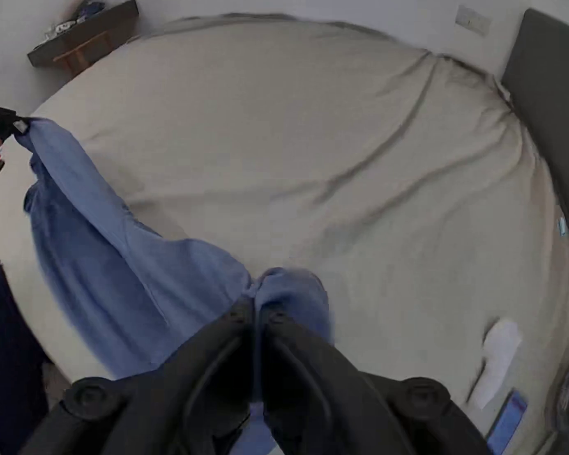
Q: The surface at (268, 250) is how far from the camera, in mm? Tell me briefly.
A: Maybe 296 mm.
Q: The surface at (107, 337) is how far from the camera, in mm? Tell me briefly.
A: Maybe 203 mm.
Q: The surface at (417, 348) is how far from the camera, in mm? Tell me briefly.
A: Maybe 245 mm.
Q: The surface at (425, 210) is how far from the camera, in mm? Tell me briefly.
A: Maybe 336 mm.
Q: The surface at (435, 118) is how far from the camera, in mm? Tell me briefly.
A: Maybe 462 mm.
